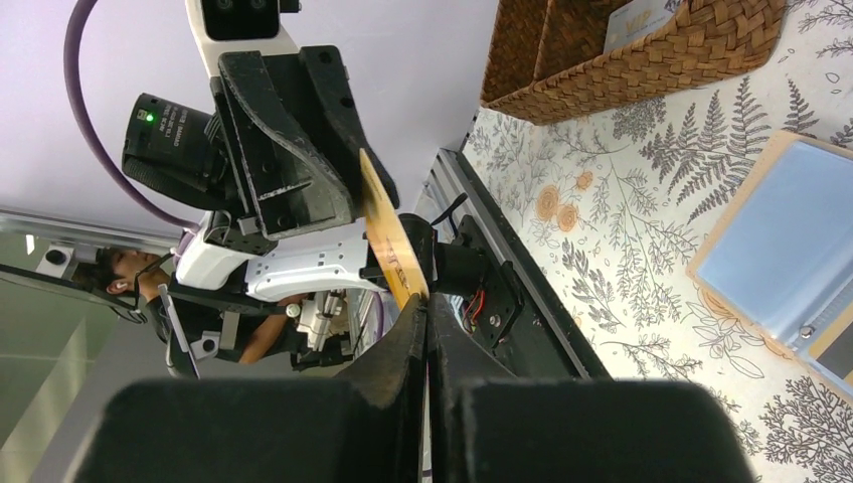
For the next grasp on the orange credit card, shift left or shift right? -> Left.
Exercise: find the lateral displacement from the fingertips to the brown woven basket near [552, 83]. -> Right by 10.3cm.
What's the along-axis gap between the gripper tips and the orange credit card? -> Approximately 4.4cm.
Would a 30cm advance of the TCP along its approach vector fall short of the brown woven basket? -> Nope.
